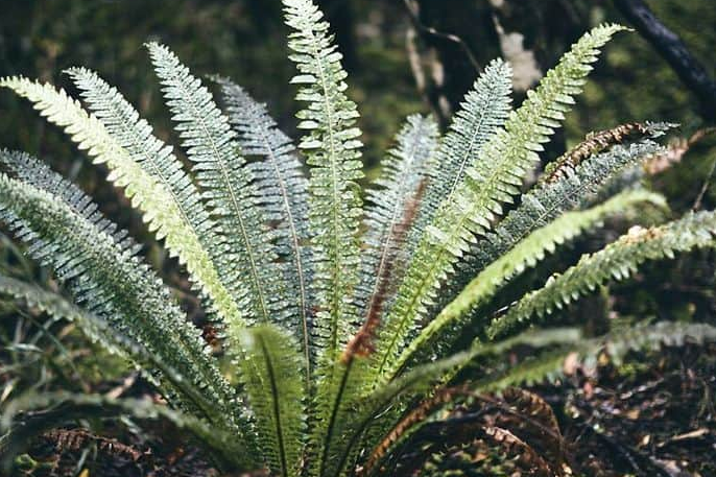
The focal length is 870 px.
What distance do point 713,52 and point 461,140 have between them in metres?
2.26

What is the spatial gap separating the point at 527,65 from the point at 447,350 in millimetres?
1008

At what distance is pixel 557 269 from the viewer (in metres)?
2.37

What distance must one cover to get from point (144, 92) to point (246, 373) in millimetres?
2069

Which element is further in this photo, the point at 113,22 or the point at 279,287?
the point at 113,22

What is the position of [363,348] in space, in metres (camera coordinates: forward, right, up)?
(1.49, 0.01, -0.19)

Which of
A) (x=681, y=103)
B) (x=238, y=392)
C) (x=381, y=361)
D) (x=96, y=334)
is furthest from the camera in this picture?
(x=681, y=103)

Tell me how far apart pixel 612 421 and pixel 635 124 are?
2.96ft

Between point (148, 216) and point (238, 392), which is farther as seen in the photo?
point (238, 392)

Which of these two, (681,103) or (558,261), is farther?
(681,103)

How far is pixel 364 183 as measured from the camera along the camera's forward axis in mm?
3154

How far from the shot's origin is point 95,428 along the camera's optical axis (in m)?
1.54

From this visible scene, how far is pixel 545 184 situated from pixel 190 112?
0.77 meters

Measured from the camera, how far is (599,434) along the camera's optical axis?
7.61 ft

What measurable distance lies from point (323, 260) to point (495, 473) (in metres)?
0.78

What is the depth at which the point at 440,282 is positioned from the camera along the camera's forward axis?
1.94 meters

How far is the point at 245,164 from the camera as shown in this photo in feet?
6.94

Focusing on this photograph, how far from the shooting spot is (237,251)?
1842 millimetres

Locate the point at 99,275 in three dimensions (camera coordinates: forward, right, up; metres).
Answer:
(1.66, -0.50, -0.07)

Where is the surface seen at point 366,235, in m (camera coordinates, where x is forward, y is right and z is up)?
(1.88, 0.02, 0.01)

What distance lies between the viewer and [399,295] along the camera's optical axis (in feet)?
5.90

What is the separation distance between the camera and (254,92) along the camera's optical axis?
11.7 feet

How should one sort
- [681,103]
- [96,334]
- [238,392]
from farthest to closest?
[681,103] → [238,392] → [96,334]
